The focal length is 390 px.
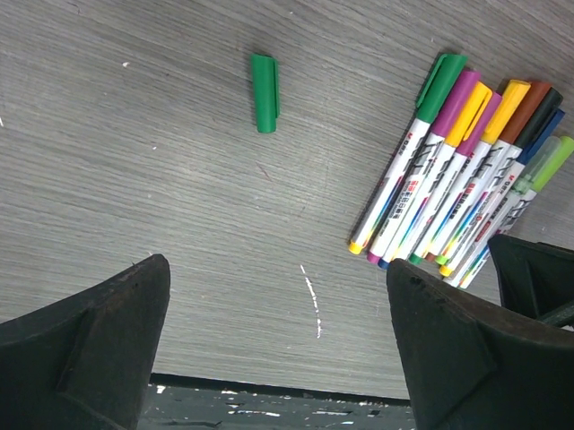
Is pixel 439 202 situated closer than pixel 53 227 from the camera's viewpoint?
No

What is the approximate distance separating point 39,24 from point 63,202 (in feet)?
0.304

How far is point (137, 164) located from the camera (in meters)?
0.219

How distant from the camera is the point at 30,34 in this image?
17.9 centimetres

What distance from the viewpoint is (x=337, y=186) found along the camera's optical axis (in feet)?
0.837

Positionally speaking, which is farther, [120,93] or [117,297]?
[120,93]

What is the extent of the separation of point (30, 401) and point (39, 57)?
17.7 centimetres

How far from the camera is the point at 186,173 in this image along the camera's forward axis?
0.228 metres

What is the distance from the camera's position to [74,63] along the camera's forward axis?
188mm

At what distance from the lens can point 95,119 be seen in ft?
0.666

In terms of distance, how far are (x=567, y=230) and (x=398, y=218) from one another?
17.0 cm

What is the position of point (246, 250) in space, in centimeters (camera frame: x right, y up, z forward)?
(-2.8, -2.4, 26.3)

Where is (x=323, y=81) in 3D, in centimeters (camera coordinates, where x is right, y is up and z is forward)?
(2.1, 7.6, 22.0)

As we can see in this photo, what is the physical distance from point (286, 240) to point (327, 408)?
0.206m

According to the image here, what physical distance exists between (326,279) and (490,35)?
0.622 feet

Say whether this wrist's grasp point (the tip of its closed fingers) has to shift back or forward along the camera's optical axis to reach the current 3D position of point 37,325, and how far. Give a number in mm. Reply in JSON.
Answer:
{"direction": "back", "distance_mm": 71}

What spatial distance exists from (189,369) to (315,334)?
0.105 metres

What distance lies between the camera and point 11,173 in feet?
0.677

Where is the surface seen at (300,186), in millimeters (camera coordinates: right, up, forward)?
(8, 18, 249)

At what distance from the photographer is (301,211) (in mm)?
258

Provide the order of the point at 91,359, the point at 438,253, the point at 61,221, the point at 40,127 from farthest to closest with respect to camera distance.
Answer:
1. the point at 438,253
2. the point at 61,221
3. the point at 40,127
4. the point at 91,359

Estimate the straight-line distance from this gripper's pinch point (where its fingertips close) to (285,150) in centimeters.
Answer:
10.3

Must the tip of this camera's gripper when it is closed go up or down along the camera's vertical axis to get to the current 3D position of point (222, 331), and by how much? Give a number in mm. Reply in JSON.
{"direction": "down", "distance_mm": 70}

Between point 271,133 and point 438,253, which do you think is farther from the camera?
point 438,253

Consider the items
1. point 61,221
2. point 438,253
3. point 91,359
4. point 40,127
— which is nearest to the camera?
point 91,359

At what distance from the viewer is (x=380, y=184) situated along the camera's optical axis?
0.859 feet

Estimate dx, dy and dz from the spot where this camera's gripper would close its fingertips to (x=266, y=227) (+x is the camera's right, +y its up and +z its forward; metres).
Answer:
(-0.010, 0.010, 0.109)
